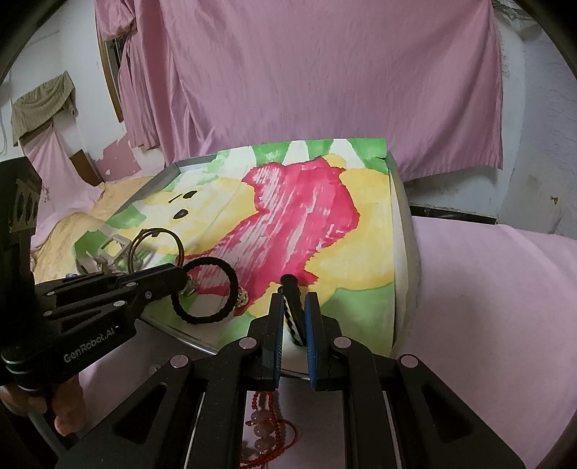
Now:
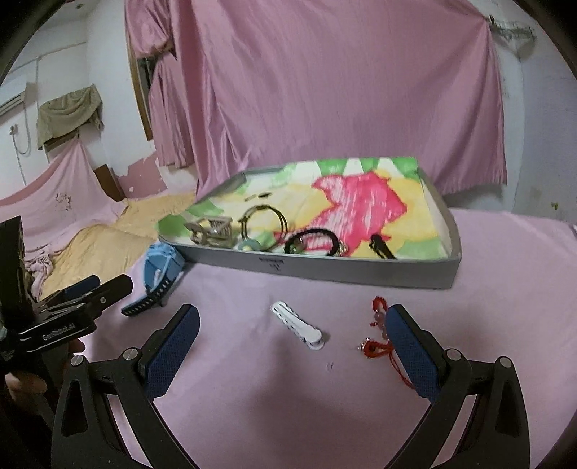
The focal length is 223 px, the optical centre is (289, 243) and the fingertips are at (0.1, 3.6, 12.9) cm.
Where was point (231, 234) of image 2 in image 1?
[135, 258]
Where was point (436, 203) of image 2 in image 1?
[401, 215]
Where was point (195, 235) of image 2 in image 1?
[97, 265]
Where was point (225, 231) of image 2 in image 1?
[126, 257]
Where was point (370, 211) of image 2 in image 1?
[302, 225]
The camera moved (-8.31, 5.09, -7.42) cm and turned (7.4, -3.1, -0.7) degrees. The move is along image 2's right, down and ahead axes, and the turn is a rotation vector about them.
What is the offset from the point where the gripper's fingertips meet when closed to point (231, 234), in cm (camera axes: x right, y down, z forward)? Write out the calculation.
In image 1: (135, 258)
Lens distortion: too large to triangulate
Depth by eye ~ 27.3 cm
Right of the camera ~ -7.3 cm
Down from the camera ~ -1.1 cm
Offset = (right, down, depth) - fingertips = (-7.3, -1.1, 27.3) - (0.1, 3.6, 12.9) = (-7.4, -4.7, 14.4) cm
Between the fingers? no
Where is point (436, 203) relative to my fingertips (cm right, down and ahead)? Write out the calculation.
In image 1: (401, 215)
Lens distortion: too large to triangulate
Depth by eye ~ 22.5 cm
Right of the camera ~ 17.9 cm
Down from the camera ~ -4.8 cm
Offset = (right, down, depth) - fingertips = (17.9, -4.8, 22.5) - (0.1, 3.6, 12.9) = (17.8, -8.4, 9.6) cm
Between the fingers? no
